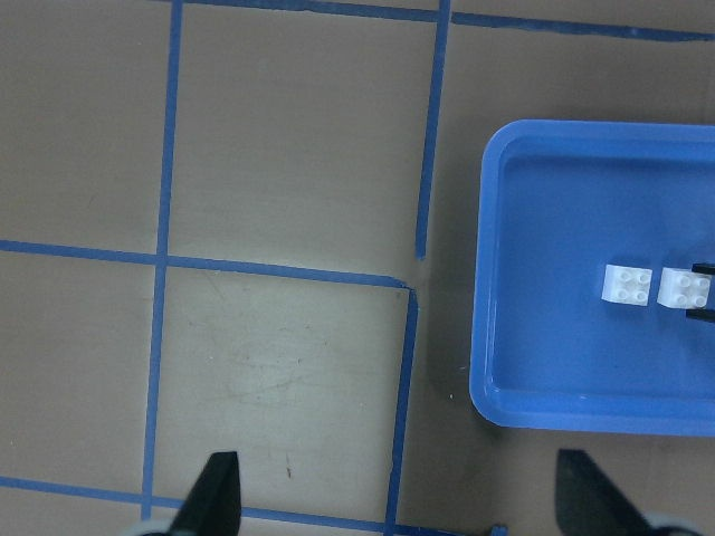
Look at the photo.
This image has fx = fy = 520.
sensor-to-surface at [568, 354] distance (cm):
48
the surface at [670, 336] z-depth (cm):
47
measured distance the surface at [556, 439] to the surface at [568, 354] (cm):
8
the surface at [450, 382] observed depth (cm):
49
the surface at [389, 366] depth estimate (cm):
49
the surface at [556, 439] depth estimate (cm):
49
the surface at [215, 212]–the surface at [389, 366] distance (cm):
22
